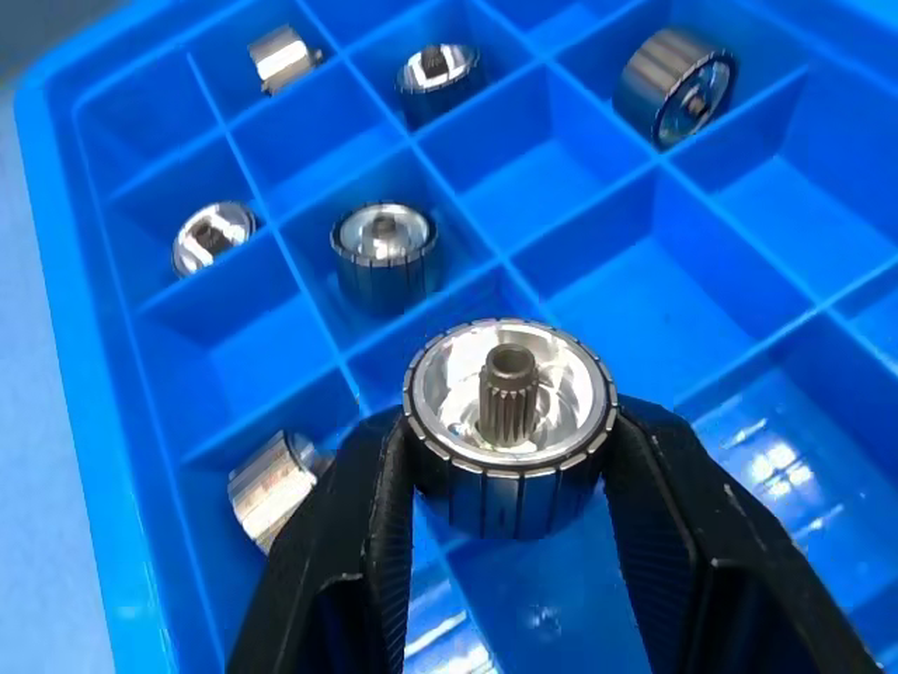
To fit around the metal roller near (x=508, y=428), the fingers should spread 3.3 cm.
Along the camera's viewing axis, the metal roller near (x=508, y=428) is 9.2 cm out.
